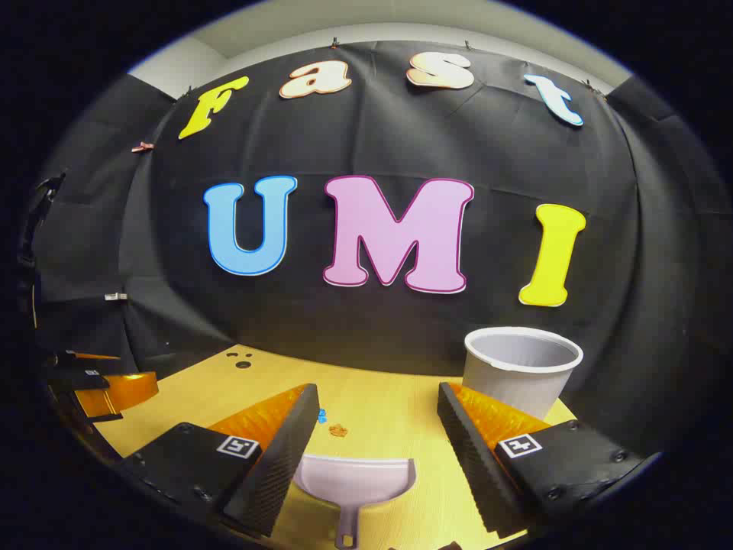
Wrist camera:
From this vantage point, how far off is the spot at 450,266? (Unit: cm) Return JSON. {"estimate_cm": 56.3}
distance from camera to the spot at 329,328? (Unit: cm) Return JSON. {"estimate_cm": 66.9}
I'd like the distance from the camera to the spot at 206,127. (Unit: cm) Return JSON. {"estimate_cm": 54.8}
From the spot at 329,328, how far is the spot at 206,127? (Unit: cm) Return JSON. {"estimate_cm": 88.7}
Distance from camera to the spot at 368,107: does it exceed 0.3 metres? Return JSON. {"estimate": true}
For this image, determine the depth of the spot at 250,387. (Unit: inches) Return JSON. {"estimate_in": 21.0}
